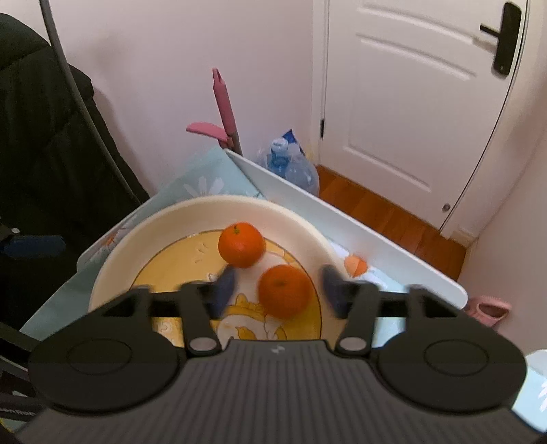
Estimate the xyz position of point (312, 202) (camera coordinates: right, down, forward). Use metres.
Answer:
(0.029, -0.007, 0.208)

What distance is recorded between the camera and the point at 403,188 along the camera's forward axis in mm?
1127

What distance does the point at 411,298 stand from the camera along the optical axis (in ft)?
0.253

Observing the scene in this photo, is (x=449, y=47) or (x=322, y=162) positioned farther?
(x=322, y=162)

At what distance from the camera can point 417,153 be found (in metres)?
0.958

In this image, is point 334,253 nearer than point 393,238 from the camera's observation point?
Yes

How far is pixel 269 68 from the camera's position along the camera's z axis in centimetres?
84.7

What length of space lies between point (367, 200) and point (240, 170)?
1144 millimetres

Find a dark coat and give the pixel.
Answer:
[41, 137]

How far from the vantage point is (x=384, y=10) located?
652mm

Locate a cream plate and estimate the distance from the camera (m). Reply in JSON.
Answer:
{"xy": [144, 232], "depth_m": 0.200}

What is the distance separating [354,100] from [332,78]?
14.6 cm

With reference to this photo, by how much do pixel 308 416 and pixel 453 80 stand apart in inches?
39.77

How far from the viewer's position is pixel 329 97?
3.599ft

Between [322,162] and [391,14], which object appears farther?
[322,162]

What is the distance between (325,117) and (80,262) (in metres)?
1.213

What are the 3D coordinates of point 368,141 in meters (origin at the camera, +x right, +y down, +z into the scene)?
(0.425, -0.324, 1.110)

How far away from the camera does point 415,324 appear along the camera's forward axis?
0.198 ft

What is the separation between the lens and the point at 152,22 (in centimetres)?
44.3
